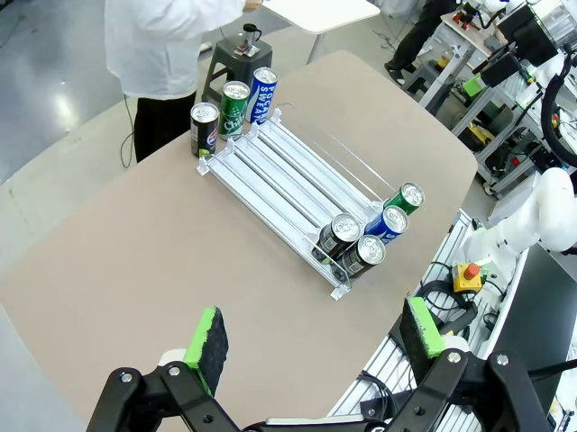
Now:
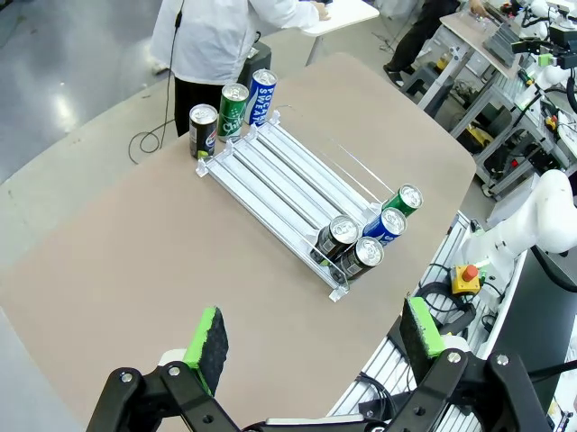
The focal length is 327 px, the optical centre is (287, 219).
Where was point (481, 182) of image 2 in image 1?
[483, 180]
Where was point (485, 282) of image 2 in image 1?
[487, 280]
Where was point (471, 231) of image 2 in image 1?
[472, 229]
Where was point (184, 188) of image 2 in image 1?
[185, 186]
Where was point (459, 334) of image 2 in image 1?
[460, 333]
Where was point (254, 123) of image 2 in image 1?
[255, 121]
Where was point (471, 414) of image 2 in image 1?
[472, 414]
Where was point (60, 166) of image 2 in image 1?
[61, 165]
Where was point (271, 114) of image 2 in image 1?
[273, 112]
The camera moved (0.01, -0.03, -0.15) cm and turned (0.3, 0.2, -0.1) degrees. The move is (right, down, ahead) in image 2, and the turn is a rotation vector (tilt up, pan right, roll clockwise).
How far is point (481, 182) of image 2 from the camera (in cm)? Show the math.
Match in image 1: (483, 180)
Lens distortion: too large to triangulate
Depth by eye: about 229.0 cm
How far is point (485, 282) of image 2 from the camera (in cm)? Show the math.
Match in image 1: (487, 280)
Lens distortion: too large to triangulate
Depth by eye: about 85.7 cm
